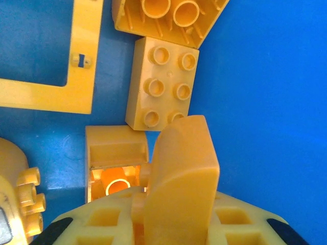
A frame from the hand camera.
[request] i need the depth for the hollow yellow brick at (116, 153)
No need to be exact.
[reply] 11cm
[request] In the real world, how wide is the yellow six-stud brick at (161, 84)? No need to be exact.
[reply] 3cm
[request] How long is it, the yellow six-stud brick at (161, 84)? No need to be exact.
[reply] 5cm
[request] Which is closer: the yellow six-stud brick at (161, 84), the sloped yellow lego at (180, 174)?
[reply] The sloped yellow lego
